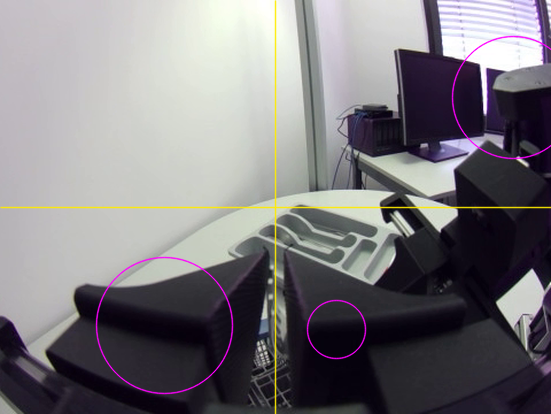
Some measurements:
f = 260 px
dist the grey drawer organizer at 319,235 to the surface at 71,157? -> about 0.644m
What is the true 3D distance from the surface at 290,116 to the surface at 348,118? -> about 0.413m
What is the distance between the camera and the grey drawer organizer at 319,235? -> about 0.671m
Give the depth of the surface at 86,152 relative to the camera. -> about 0.481m
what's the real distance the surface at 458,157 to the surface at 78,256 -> about 1.666m
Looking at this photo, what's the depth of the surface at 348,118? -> about 1.367m
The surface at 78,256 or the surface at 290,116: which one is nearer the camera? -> the surface at 78,256
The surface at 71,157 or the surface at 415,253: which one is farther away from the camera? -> the surface at 71,157
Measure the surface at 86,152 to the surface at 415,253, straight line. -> about 0.645m
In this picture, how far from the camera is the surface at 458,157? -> about 1.150m
